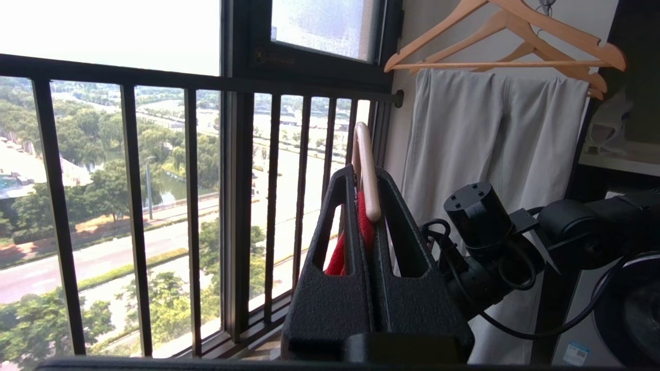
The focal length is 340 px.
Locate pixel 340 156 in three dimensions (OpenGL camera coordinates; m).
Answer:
(0.037, 0.132, -1.300)

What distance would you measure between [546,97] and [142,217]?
3.155 feet

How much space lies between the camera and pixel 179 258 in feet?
3.02

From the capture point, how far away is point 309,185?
47.72 inches

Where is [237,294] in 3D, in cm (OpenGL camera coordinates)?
(-27.9, -31.4, -100.8)

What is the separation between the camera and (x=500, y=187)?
0.82 m

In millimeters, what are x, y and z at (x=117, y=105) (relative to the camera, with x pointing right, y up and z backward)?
(-481, 193, -754)

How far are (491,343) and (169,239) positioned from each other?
0.88m

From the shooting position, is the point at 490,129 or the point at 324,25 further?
the point at 324,25

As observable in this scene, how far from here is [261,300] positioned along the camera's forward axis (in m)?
1.14

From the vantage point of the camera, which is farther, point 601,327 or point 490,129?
point 601,327

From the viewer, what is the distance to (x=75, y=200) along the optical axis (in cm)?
72.3

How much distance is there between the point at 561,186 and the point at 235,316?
0.93 meters

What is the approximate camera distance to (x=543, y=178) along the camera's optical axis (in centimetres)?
72.4

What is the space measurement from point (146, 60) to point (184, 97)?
0.401ft

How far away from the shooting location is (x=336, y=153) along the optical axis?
1268 millimetres

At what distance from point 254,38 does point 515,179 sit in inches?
29.76

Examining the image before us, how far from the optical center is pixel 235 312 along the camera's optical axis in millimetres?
1017

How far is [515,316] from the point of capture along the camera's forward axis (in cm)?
80.7

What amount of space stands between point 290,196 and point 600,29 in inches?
44.95
